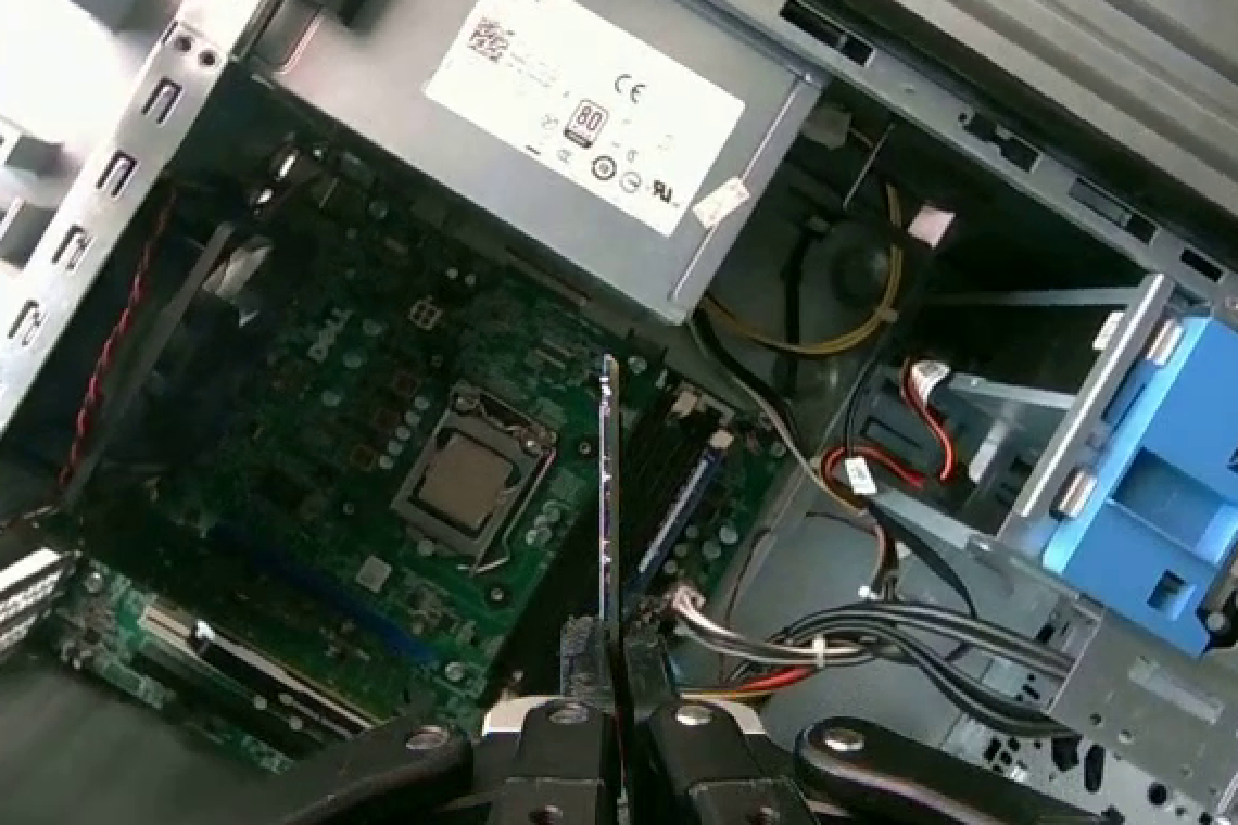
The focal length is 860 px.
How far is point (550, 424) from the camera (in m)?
0.38
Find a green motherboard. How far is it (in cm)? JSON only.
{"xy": [376, 524], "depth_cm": 37.5}
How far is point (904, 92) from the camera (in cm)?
22.8
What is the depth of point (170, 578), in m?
0.31
